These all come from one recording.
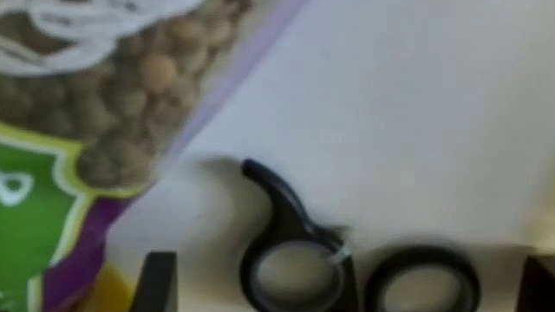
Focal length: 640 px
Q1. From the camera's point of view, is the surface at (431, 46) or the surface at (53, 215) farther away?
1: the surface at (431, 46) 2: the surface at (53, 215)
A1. 1

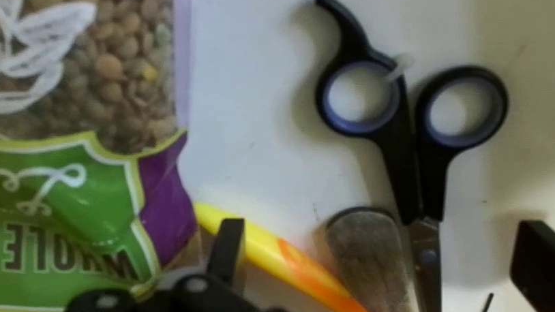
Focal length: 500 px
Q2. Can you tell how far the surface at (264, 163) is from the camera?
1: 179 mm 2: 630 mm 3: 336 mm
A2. 1

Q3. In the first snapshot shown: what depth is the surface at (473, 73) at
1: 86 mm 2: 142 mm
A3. 2

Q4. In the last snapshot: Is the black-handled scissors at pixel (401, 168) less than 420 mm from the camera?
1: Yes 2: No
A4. 1

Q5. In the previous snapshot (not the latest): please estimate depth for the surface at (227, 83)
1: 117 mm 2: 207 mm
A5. 1

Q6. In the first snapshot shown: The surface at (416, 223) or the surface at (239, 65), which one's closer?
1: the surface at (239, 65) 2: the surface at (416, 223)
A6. 1

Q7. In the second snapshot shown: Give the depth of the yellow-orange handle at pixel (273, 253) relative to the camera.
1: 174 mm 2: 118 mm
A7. 1

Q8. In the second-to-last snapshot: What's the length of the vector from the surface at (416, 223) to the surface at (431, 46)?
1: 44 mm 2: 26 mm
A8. 1

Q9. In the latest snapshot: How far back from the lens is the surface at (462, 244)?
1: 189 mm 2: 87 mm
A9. 1

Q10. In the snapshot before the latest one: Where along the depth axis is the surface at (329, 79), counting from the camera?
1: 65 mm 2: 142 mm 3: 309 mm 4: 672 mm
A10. 2

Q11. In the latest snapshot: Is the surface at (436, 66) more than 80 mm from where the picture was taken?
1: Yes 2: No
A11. 1

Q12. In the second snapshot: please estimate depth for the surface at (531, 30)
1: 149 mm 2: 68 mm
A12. 1

